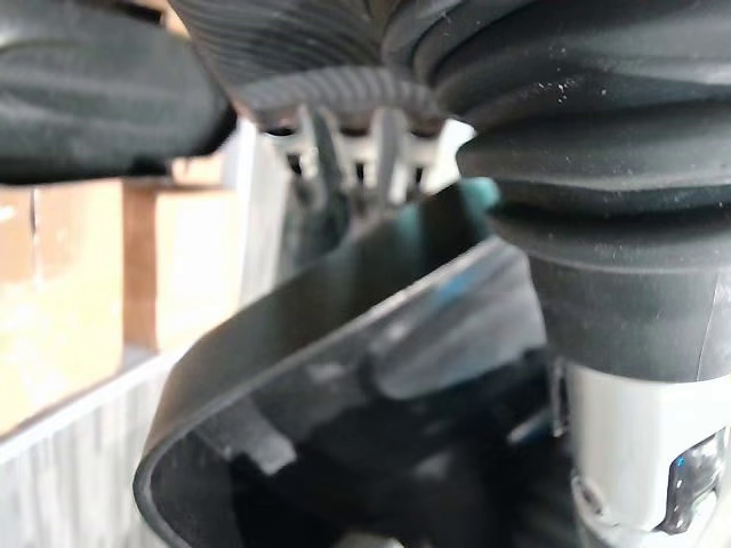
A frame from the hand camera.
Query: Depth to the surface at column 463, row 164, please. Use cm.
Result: 7.2 centimeters
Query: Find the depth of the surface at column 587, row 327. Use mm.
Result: 64 millimeters
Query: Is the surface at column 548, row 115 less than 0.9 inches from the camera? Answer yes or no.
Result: No
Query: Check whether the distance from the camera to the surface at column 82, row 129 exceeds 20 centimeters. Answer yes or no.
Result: Yes
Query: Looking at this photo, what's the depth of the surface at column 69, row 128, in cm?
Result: 29.0 centimeters
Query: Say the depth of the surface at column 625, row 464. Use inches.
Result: 2.6 inches
